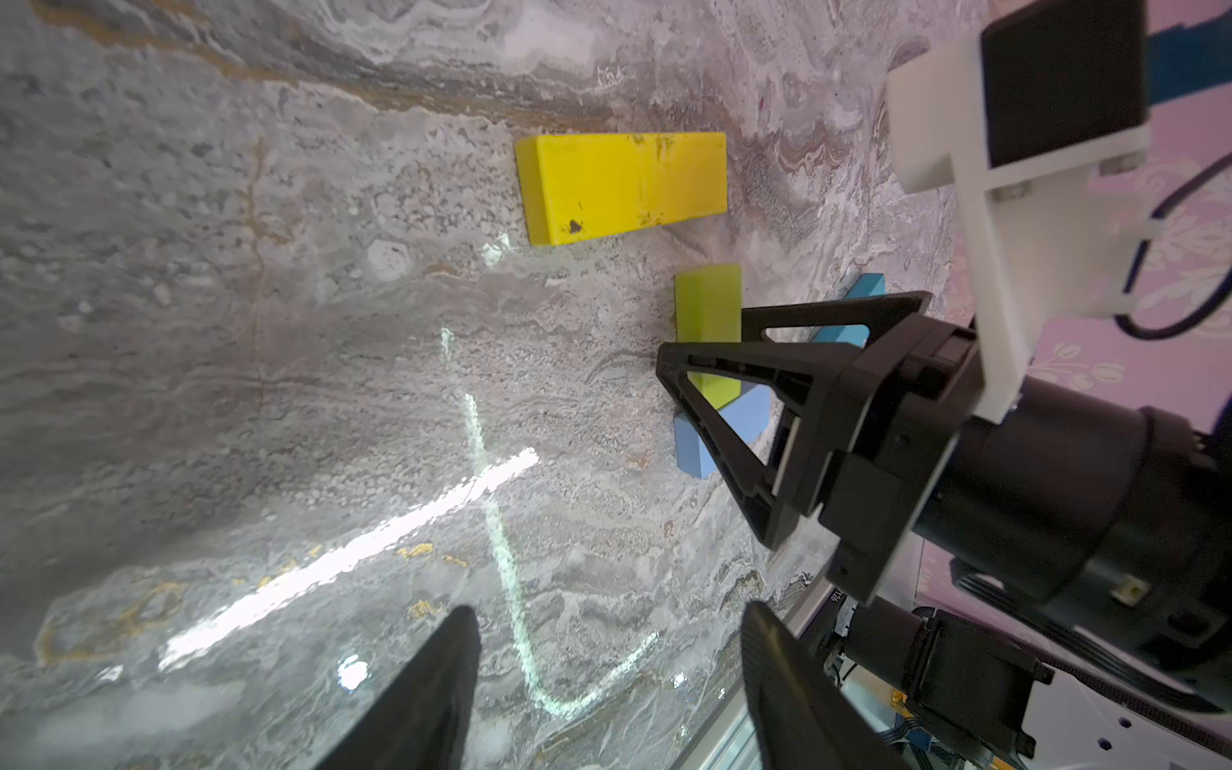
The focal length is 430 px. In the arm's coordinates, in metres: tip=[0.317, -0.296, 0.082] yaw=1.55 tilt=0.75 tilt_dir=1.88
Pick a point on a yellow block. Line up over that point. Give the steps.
Yellow block: at (600, 183)
Spot straight below the gripper: (475, 499)
Error right in the picture ≈ 0.042 m
Error up in the picture ≈ 0.095 m
Picture right, in the arm's axes = (cos(yaw), sin(yaw)) = (cos(1.55), sin(1.55)) = (0.021, 1.000)
Picture up, in the arm's axes = (-sin(yaw), cos(yaw)) = (-1.000, 0.021)
Move = error right * picture right + error up * picture up = 0.042 * (0.021, 1.000) + 0.095 * (-1.000, 0.021) = (-0.094, 0.044) m
New position = tip + move = (0.317, -0.296) + (-0.094, 0.044) = (0.223, -0.252) m
Length of the move = sqrt((-0.094)^2 + 0.044^2) = 0.104 m
Lined up before moving (within 0.02 m)? 0.104 >= 0.02, so no
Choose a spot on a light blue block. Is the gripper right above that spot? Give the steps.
Light blue block: at (866, 279)
Spot straight below the gripper: (475, 499)
Error right in the picture ≈ 0.300 m
Error up in the picture ≈ 0.060 m
Picture right, in the arm's axes = (cos(yaw), sin(yaw)) = (cos(1.55), sin(1.55)) = (0.021, 1.000)
Picture up, in the arm's axes = (-sin(yaw), cos(yaw)) = (-1.000, 0.021)
Move = error right * picture right + error up * picture up = 0.300 * (0.021, 1.000) + 0.060 * (-1.000, 0.021) = (-0.054, 0.301) m
New position = tip + move = (0.317, -0.296) + (-0.054, 0.301) = (0.263, 0.005) m
Length of the move = sqrt((-0.054)^2 + 0.301^2) = 0.306 m
Lined up (within 0.02 m)? 0.306 >= 0.02, so no
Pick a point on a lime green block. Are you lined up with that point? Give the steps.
Lime green block: at (708, 287)
Spot straight below the gripper: (475, 499)
Error right in the picture ≈ 0.102 m
Error up in the picture ≈ 0.062 m
Picture right, in the arm's axes = (cos(yaw), sin(yaw)) = (cos(1.55), sin(1.55)) = (0.021, 1.000)
Picture up, in the arm's axes = (-sin(yaw), cos(yaw)) = (-1.000, 0.021)
Move = error right * picture right + error up * picture up = 0.102 * (0.021, 1.000) + 0.062 * (-1.000, 0.021) = (-0.060, 0.103) m
New position = tip + move = (0.317, -0.296) + (-0.060, 0.103) = (0.257, -0.193) m
Length of the move = sqrt((-0.060)^2 + 0.103^2) = 0.119 m
Lined up (within 0.02 m)? 0.119 >= 0.02, so no
